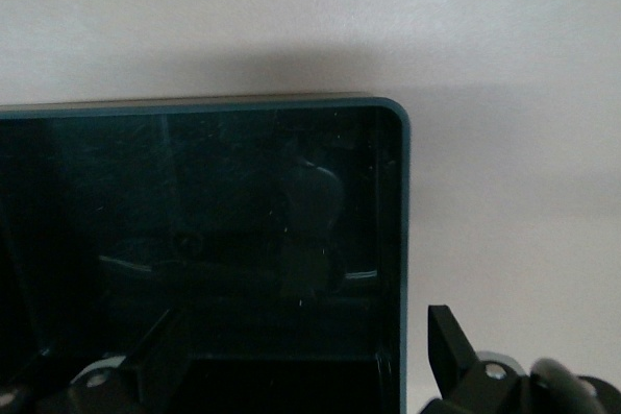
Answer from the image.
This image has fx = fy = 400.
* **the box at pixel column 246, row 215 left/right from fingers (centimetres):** left 6
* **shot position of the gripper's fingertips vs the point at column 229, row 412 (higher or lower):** higher
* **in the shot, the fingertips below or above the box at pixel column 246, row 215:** below
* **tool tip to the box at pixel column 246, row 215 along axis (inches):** 6
